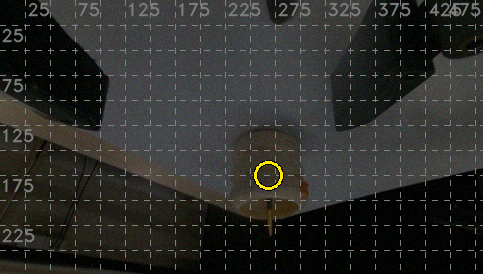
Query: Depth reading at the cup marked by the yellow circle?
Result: About 29.9cm
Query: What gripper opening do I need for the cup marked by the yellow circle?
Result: About 9.6cm
